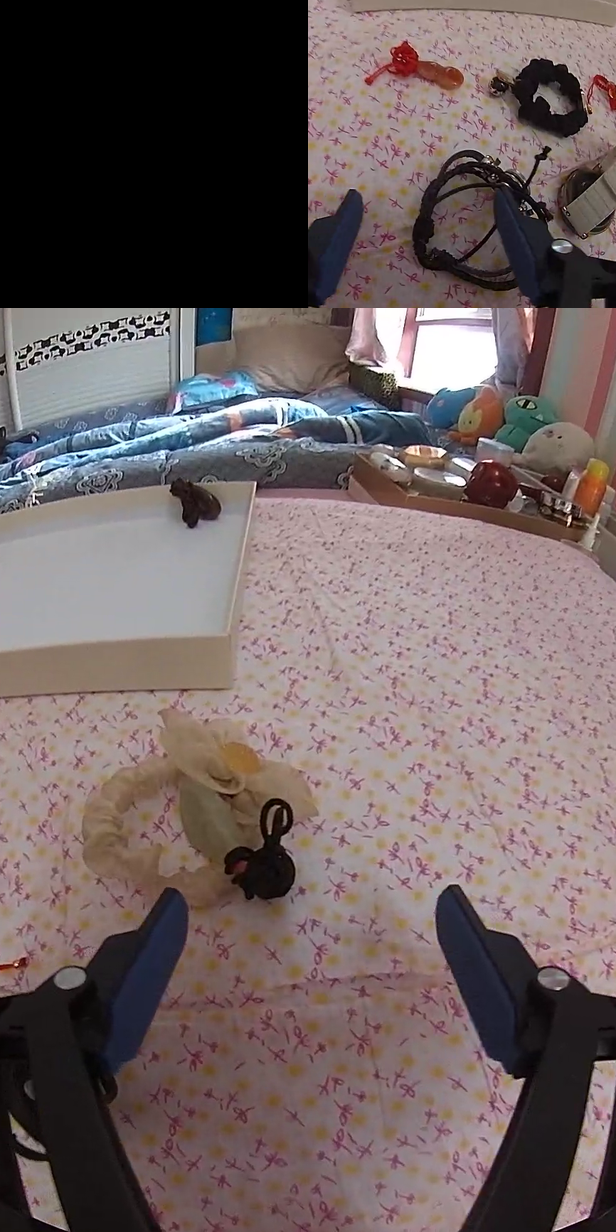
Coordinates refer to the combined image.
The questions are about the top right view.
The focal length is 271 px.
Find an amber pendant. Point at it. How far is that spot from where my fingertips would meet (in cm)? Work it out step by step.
Where the fingertips would meet: pixel (426, 197), depth ≈ 13.1 cm
Amber pendant: pixel (422, 67), depth ≈ 17.6 cm
Ahead = object depth - fingertip depth = 17.6 - 13.1 = 4.5 cm
Right of the fingertips ≈ -0.3 cm
Down from the fingertips ≈ -7.5 cm
Total distance = √(ahead² + right² + down²) = √(4.5² + (-0.3)² + (-7.5)²) = 8.8 cm
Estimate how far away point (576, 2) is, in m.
0.239
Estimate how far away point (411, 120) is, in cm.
15.9
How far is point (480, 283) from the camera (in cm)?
11.0
